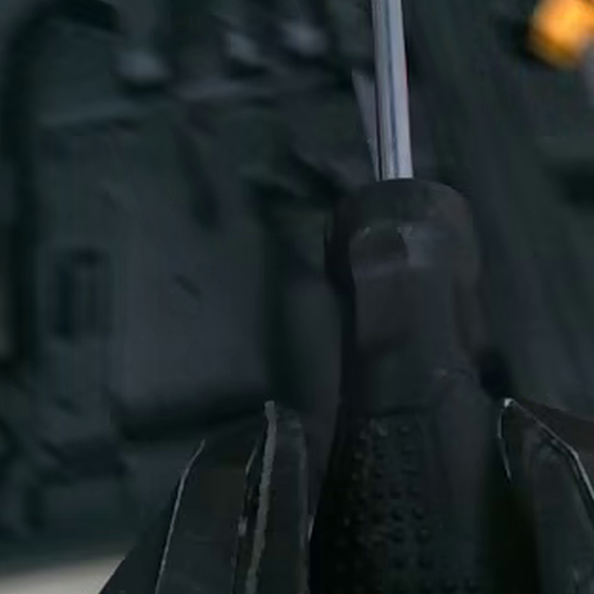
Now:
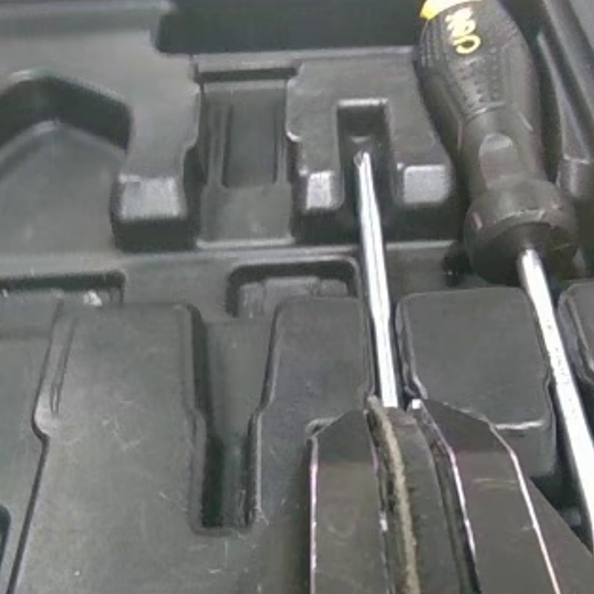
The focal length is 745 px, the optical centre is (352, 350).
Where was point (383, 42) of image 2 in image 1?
out of view
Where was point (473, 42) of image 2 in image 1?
out of view
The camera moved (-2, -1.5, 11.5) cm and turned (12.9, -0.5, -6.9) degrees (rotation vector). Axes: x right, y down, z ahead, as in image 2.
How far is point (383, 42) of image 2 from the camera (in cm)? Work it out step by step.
Match in image 1: out of view, so can't triangulate
Depth ≈ 18.8 cm
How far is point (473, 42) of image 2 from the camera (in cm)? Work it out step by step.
Match in image 1: out of view, so can't triangulate
Depth ≈ 15.9 cm
